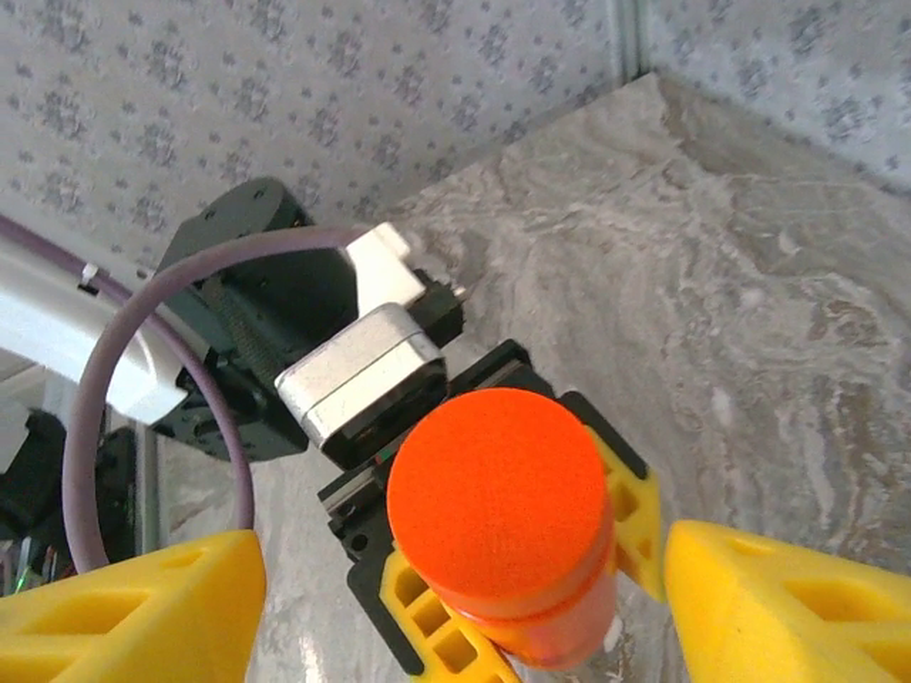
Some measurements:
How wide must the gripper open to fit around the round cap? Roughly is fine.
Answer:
Around 0.05 meters, I'd say.
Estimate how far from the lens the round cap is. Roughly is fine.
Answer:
That's 0.12 meters.
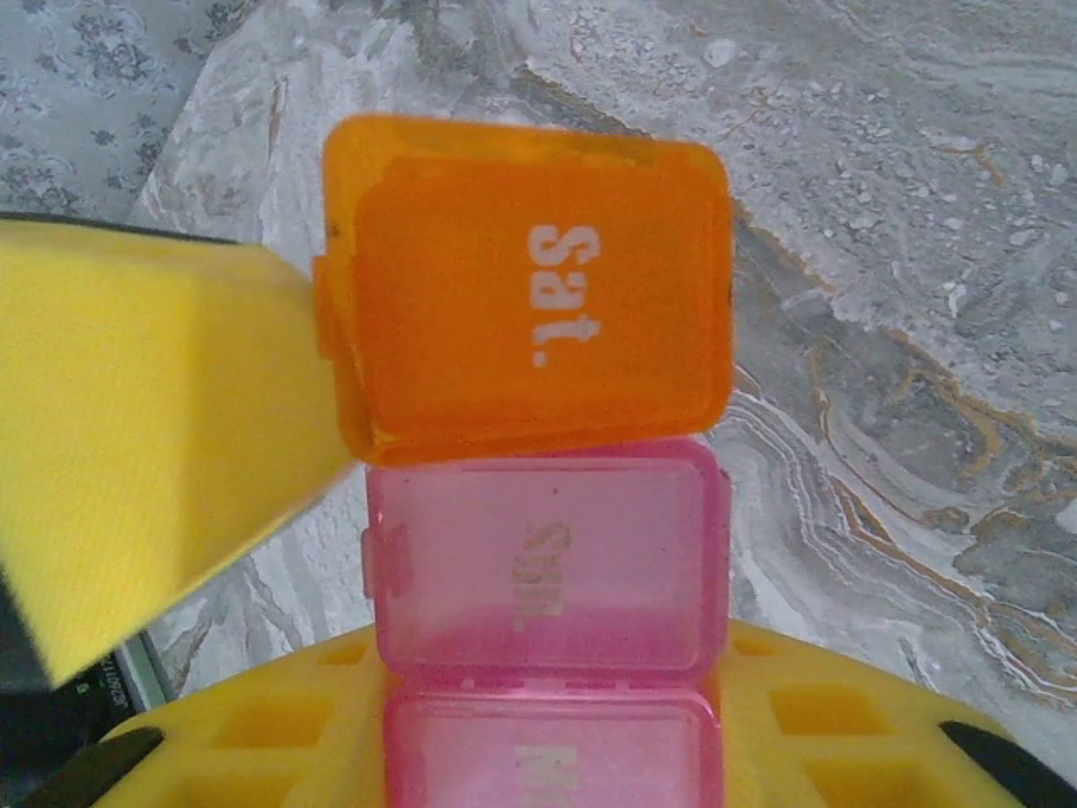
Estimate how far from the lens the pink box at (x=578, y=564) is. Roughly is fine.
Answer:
That's 0.07 meters.
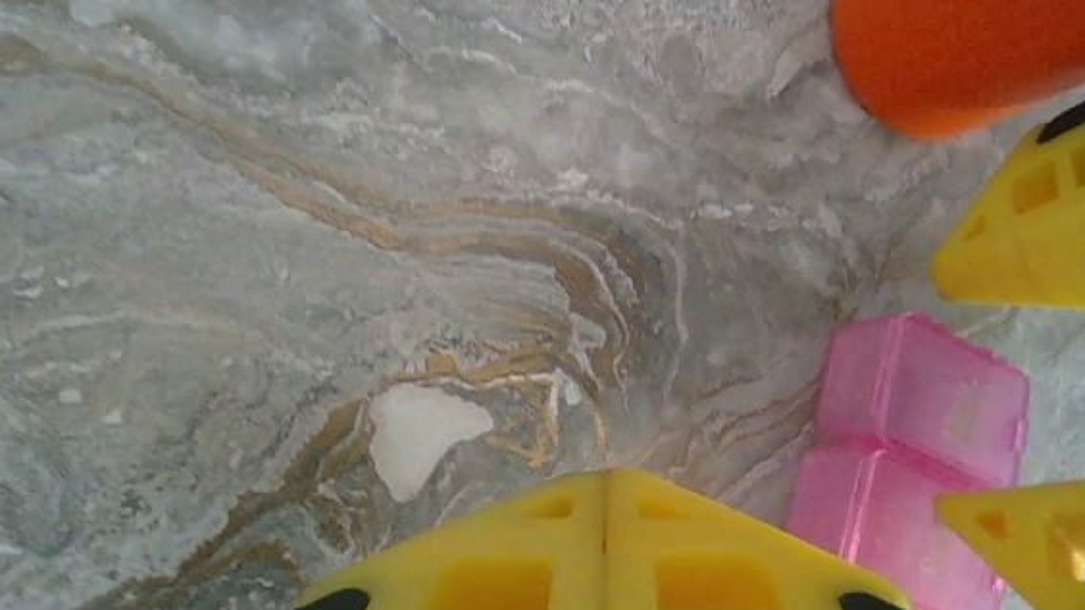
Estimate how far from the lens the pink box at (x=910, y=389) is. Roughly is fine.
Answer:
That's 0.15 meters.
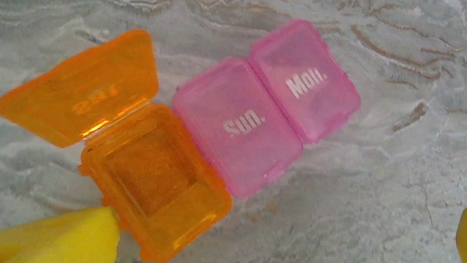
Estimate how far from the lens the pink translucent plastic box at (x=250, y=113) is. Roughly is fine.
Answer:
That's 0.11 meters.
